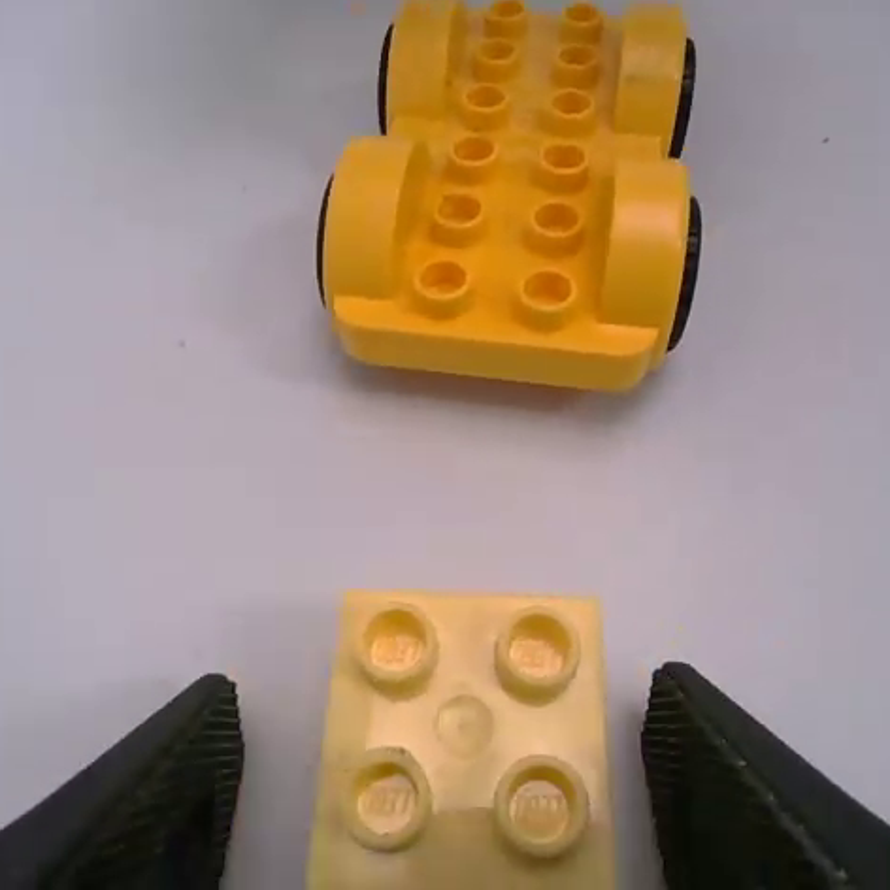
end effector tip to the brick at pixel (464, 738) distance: 0.013 metres
